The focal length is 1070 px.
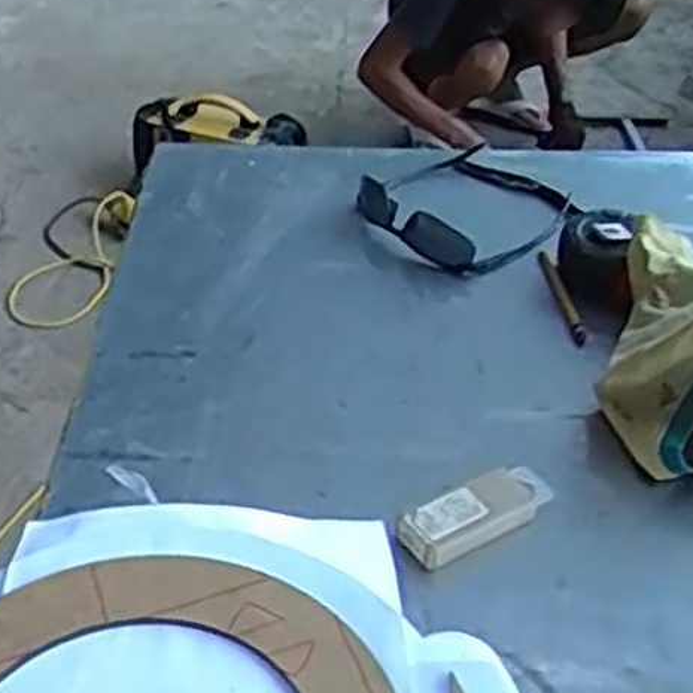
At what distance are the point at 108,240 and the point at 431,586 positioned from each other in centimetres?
173.8

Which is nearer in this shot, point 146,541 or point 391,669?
point 391,669

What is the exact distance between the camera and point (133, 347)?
0.758m

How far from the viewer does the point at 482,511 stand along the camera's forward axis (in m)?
0.631

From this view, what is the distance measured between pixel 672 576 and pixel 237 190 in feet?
1.615

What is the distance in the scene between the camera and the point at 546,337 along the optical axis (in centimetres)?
80.5

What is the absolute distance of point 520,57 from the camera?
250.1 cm

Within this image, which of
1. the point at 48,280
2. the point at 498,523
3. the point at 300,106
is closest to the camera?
the point at 498,523

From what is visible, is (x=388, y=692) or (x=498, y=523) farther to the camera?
(x=498, y=523)

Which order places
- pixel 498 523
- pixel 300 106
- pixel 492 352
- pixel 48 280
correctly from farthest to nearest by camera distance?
pixel 300 106
pixel 48 280
pixel 492 352
pixel 498 523

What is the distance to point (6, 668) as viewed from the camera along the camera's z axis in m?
0.485

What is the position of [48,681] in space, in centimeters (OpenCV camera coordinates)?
(-13.2, 14.8, 48.0)

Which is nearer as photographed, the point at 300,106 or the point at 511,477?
the point at 511,477

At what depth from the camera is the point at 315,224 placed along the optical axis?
89.0cm

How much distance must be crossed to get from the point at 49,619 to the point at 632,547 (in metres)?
0.338

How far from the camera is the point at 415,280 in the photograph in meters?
0.850

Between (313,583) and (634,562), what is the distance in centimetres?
21.1

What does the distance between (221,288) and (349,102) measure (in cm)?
199.4

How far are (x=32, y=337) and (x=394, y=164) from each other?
118.2cm

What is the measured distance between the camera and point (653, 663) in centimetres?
57.1

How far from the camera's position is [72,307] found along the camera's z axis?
6.717ft

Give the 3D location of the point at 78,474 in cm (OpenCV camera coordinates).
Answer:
(-16.8, 8.0, 67.4)

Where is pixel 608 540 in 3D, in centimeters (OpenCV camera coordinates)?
(15.7, 11.6, 64.8)
